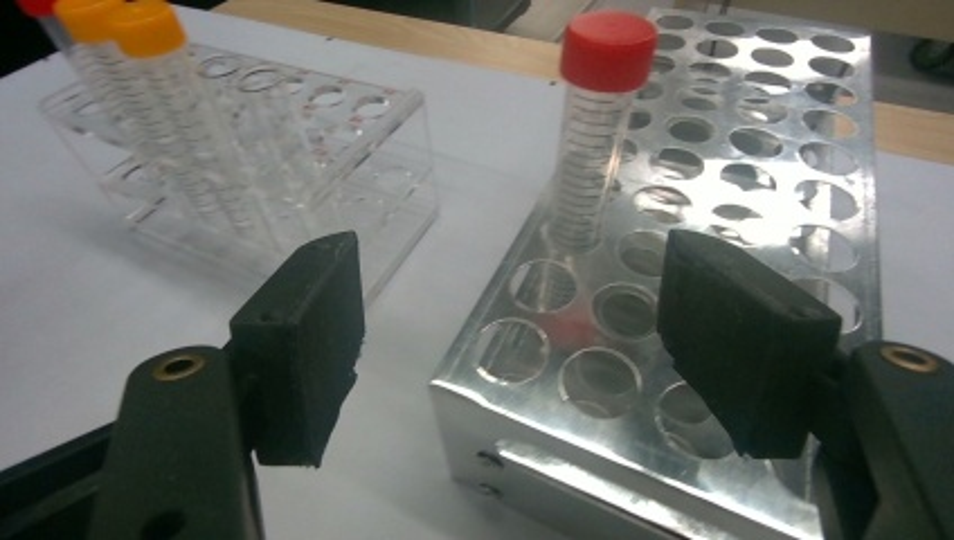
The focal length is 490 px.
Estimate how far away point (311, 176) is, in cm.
17.9
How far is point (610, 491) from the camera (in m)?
0.128
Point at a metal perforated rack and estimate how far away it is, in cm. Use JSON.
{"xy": [583, 435], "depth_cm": 11.1}
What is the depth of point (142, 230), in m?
0.265
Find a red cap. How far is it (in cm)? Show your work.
Position in the image: (610, 37)
Edges: (563, 51), (653, 51)
Size in the image = 653 - 563 = 90 px
True size ≈ 1.9 cm
Distance from the camera = focal length * true size / size in the image = 490 * 1.9 / 90 = 10.3 cm
